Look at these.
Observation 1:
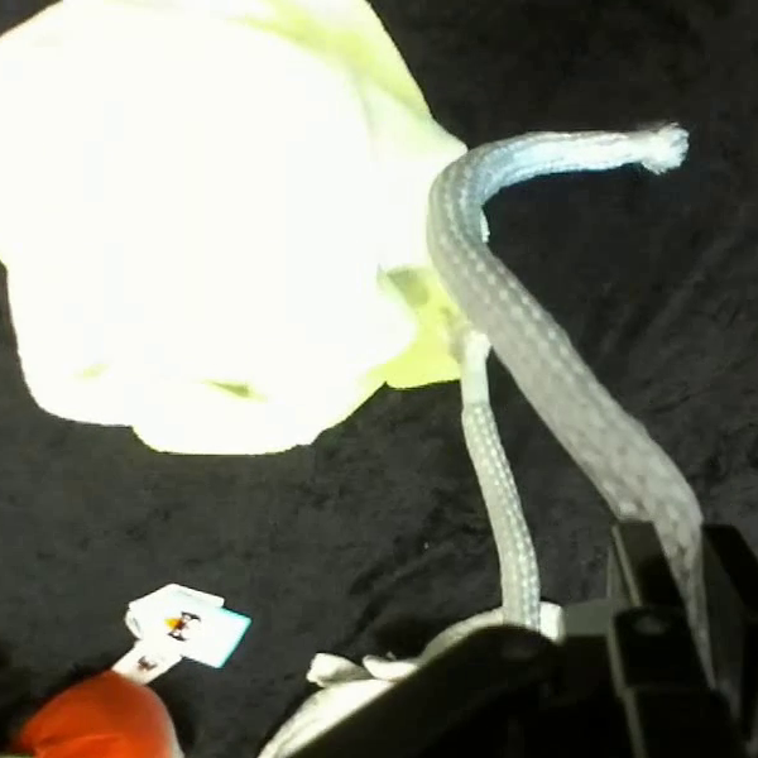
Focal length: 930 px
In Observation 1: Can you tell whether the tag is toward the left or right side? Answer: left
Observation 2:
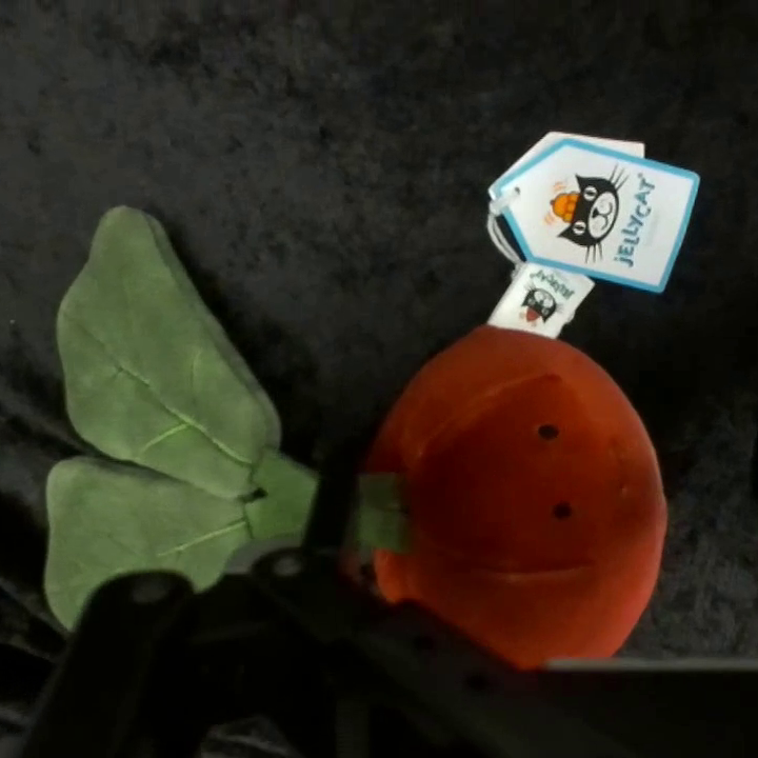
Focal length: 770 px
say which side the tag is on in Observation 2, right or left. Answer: right
